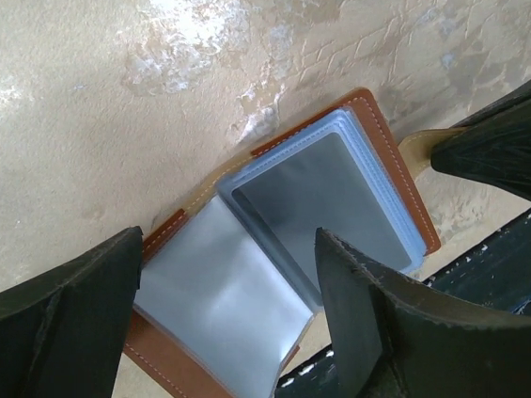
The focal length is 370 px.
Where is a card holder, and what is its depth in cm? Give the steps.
Position in the image: (221, 318)
Edges: (144, 368), (396, 147)
Span in the image = √((396 − 144)² + (368 − 147)²) = 335 px
Real span ≈ 14.5 cm
Distance = focal length × real span ÷ span in the image = 370 × 14.5 ÷ 335 = 16.0 cm
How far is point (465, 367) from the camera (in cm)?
5.2
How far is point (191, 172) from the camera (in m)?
0.170
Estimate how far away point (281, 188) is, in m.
0.163
